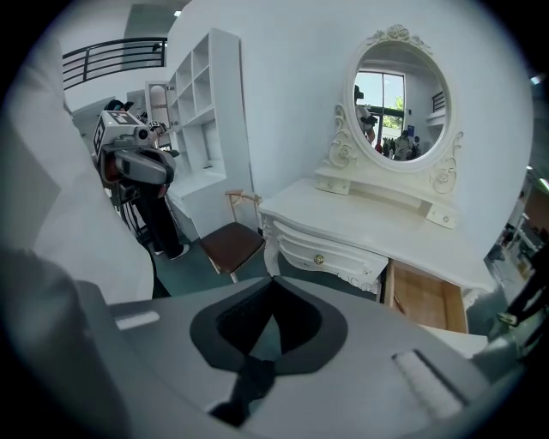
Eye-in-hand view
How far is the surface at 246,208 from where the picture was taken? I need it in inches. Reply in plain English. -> The camera sees the surface at 246,208 at a depth of 41.2 in.
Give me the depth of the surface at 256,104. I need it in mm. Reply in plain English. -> Relative to the camera, the surface at 256,104 sits at a depth of 675 mm.
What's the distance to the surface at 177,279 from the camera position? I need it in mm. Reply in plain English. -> The surface at 177,279 lies at roughly 943 mm from the camera.
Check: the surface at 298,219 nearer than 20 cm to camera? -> No
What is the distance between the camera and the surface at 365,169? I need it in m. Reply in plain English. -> From the lens, the surface at 365,169 is about 0.481 m away.
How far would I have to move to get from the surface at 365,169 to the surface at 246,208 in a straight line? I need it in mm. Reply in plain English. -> The direct distance between the surface at 365,169 and the surface at 246,208 works out to 859 mm.
